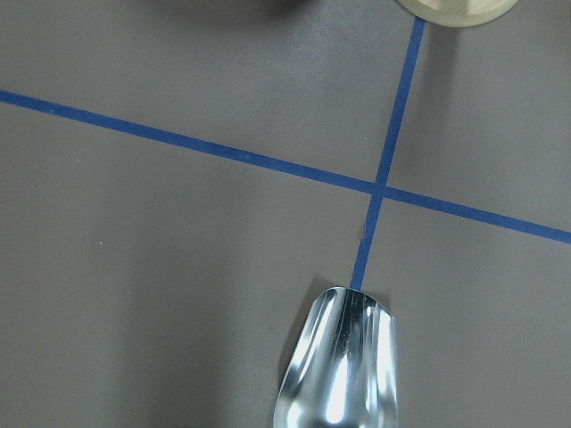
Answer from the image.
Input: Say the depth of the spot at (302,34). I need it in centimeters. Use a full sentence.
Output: The spot at (302,34) lies at roughly 36.2 cm from the camera.
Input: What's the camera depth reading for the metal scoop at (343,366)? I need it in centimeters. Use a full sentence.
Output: From the lens, the metal scoop at (343,366) is about 33.2 cm away.
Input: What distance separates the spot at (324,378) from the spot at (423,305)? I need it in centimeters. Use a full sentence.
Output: The 3D distance between the spot at (324,378) and the spot at (423,305) comes to 10.7 cm.
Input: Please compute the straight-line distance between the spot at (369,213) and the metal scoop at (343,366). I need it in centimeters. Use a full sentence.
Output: The direct distance between the spot at (369,213) and the metal scoop at (343,366) works out to 12.8 cm.
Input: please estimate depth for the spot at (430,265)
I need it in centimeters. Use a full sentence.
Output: The distance between the lens and the spot at (430,265) is 36.0 cm.
